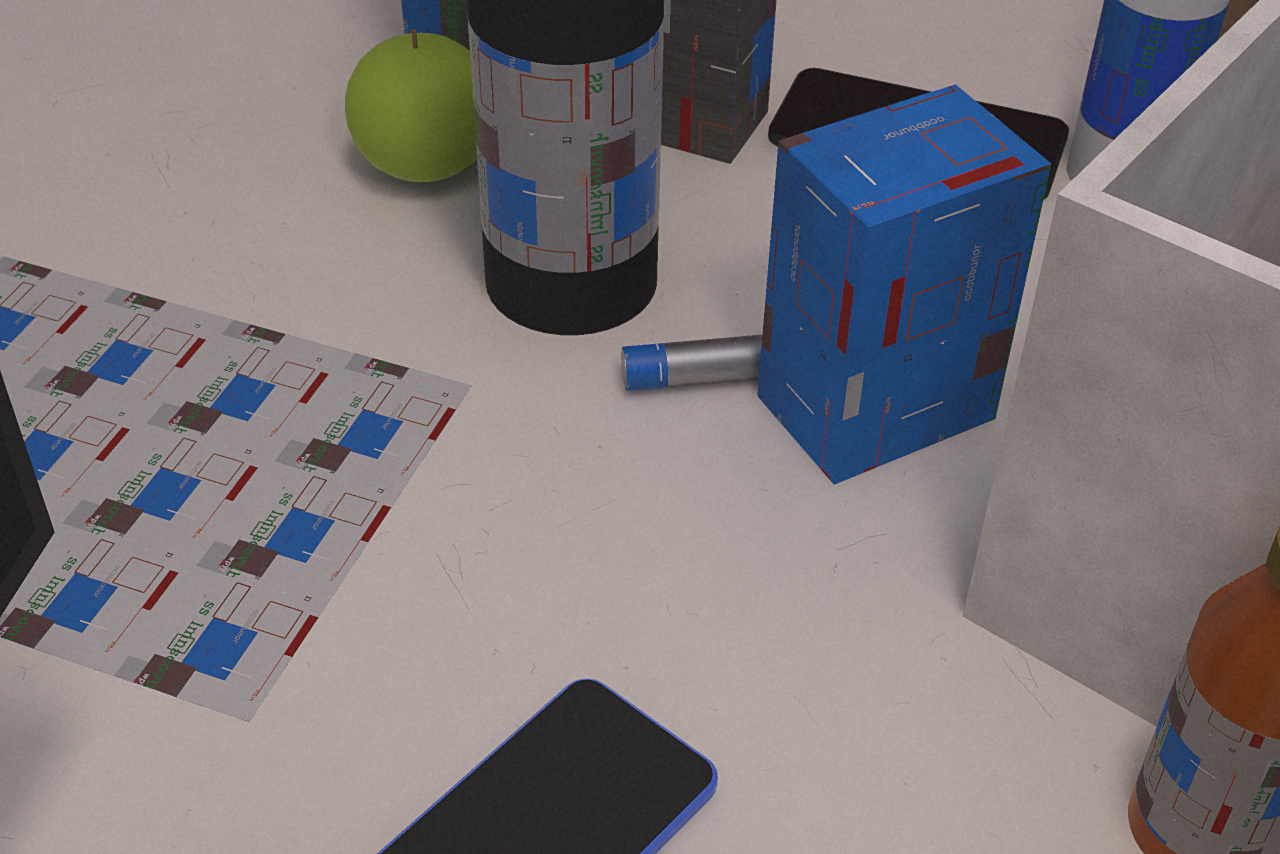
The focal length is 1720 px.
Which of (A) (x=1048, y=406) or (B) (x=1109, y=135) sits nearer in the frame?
(A) (x=1048, y=406)

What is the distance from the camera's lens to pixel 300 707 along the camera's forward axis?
687mm

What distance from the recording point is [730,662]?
27.77 inches

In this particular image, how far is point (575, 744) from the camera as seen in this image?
66.6 cm

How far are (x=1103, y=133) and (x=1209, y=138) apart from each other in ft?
0.854

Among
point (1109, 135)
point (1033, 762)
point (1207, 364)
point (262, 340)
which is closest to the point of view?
point (1207, 364)

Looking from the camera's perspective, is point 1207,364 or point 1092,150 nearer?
point 1207,364

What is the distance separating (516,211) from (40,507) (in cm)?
30.1

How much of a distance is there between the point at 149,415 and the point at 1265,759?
0.509 metres

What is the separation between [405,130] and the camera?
2.912ft

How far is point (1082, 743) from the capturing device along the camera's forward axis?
0.679 m

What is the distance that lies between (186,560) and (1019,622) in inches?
13.91

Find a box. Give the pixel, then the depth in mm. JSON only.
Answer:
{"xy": [896, 277], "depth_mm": 704}

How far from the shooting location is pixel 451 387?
32.30 inches

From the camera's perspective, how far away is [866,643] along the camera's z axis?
0.713 m

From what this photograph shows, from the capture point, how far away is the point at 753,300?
86.9 cm

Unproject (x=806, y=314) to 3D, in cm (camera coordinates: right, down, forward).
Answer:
(7.2, -4.9, 74.5)

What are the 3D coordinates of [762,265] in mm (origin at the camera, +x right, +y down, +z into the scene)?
(63, -84, 890)
